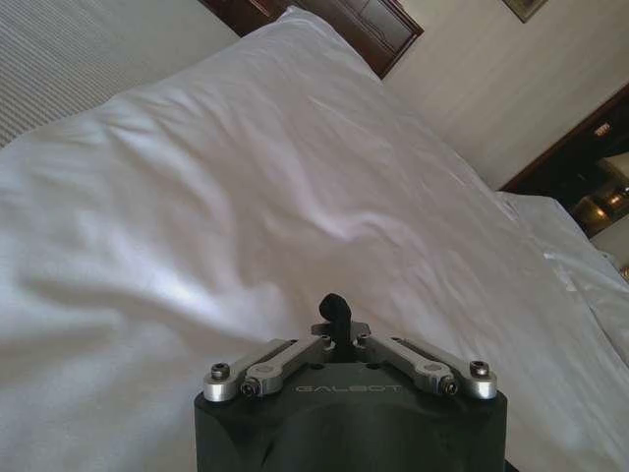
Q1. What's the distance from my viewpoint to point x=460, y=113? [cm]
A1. 320.8 cm

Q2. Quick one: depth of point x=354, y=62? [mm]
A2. 1133 mm

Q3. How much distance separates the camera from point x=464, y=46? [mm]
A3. 2945 mm

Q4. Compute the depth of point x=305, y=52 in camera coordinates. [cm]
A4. 85.3 cm

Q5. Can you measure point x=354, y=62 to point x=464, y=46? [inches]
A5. 90.1 in

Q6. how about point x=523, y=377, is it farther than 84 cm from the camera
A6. no

